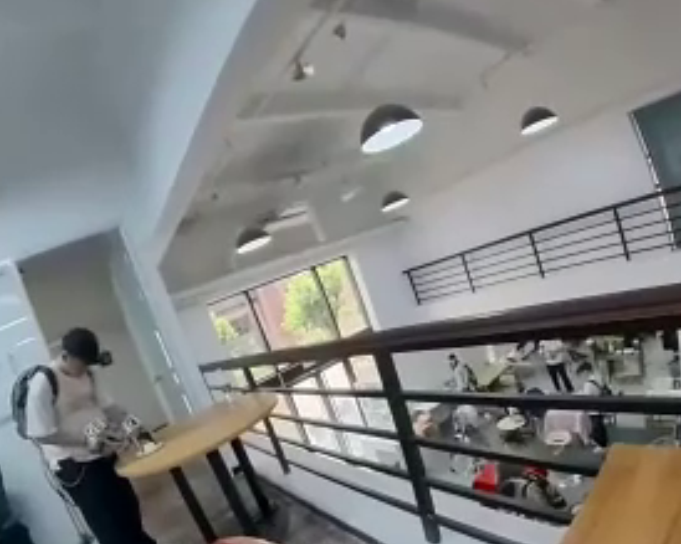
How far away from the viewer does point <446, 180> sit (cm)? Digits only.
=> 619.0
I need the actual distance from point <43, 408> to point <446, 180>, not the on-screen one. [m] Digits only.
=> 6.115
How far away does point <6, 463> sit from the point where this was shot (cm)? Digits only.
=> 153.0
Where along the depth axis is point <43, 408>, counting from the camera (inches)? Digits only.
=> 47.4
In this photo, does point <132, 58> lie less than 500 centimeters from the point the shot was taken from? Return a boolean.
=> True
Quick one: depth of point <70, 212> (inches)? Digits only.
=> 88.1
